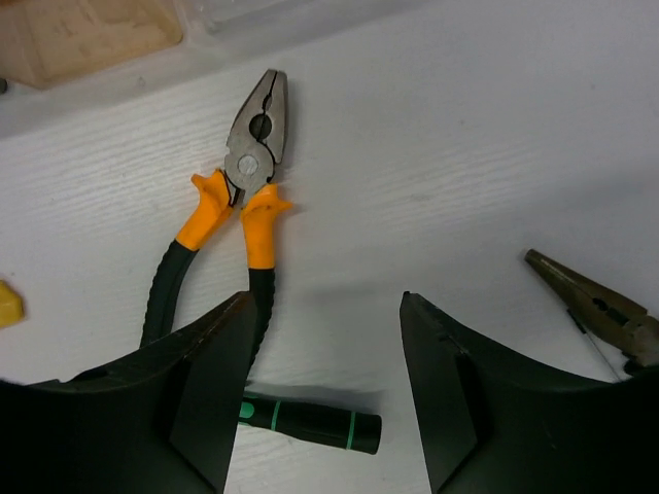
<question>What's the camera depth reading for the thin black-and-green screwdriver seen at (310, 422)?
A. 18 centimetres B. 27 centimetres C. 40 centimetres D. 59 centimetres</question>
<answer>A</answer>
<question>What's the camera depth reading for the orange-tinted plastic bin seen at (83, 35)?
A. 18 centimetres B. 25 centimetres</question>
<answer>A</answer>
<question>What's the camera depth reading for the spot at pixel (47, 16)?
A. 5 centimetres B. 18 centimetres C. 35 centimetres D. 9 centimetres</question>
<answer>B</answer>
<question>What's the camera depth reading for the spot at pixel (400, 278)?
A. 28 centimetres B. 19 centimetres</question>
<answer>B</answer>
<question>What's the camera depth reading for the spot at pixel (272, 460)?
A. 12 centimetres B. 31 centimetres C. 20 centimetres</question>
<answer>C</answer>
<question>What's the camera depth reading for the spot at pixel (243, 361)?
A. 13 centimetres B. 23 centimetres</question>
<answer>A</answer>
